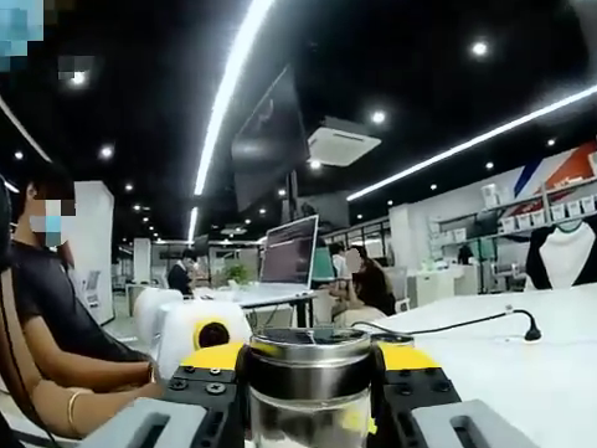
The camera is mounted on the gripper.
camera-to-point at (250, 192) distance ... 1.08 meters
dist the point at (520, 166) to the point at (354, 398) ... 6.00 meters
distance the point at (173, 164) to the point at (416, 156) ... 4.28 meters
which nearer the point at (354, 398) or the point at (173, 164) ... the point at (354, 398)
